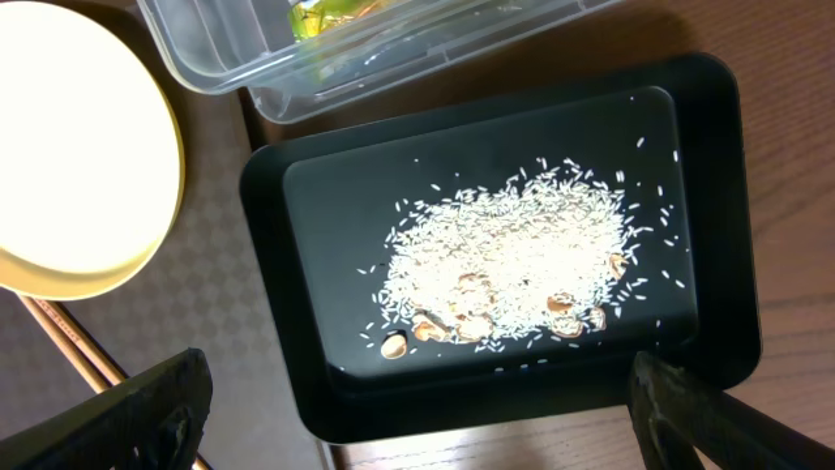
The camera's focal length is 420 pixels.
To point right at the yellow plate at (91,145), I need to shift 22 cm to the left and 1 cm up.
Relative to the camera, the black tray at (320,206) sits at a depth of 28 cm.
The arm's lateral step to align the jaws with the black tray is 6 cm to the left.
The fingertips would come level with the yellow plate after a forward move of 20 cm.
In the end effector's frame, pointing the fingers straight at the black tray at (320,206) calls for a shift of 6 cm to the left and 3 cm down.
